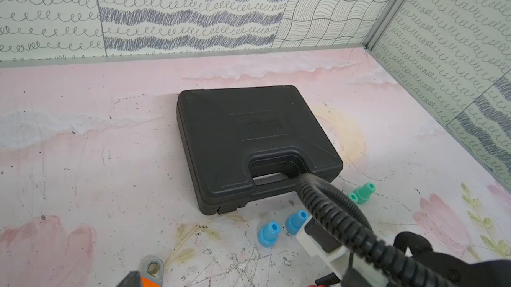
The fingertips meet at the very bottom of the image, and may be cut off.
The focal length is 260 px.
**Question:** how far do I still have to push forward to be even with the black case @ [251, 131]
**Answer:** 12 in forward.

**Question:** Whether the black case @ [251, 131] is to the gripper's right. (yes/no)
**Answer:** Yes

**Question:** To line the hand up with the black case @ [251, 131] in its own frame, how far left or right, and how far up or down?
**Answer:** 1 in right and 3 in down.

